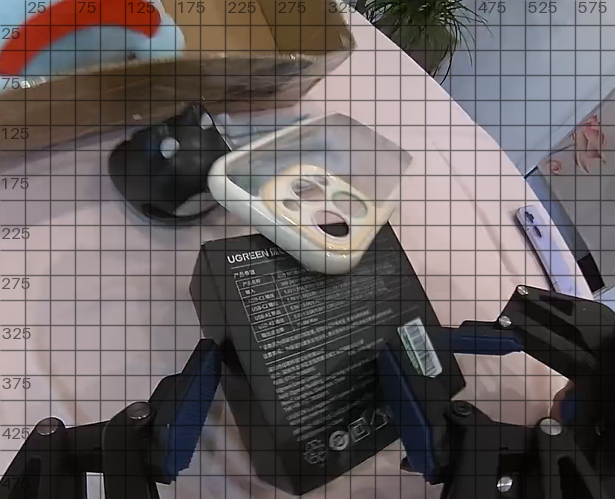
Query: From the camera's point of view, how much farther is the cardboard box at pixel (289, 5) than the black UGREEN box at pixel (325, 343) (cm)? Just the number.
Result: 11.5
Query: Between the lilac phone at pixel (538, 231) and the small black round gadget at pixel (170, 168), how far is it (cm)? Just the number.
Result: 42.2
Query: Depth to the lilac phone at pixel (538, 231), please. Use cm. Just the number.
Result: 35.3
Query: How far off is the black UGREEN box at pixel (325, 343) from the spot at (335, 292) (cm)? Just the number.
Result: 2.2
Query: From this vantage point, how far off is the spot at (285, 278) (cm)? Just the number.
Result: 12.7
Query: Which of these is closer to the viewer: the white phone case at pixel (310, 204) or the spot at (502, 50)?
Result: white phone case at pixel (310, 204)
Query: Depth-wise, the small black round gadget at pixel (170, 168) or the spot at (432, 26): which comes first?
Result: small black round gadget at pixel (170, 168)
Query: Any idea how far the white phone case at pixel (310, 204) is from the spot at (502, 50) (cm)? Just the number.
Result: 174.4
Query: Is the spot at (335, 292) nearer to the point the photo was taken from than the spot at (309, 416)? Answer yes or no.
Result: No
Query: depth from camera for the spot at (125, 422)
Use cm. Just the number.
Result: 6.6
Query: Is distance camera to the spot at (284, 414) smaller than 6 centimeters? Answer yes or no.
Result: No
